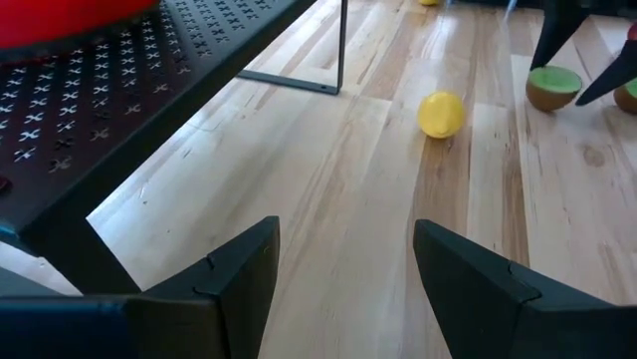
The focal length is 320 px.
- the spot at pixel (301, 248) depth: 24 cm
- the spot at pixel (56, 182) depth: 10 cm
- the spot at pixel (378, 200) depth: 27 cm
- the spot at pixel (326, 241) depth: 24 cm
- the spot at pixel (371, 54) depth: 44 cm
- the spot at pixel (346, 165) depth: 29 cm
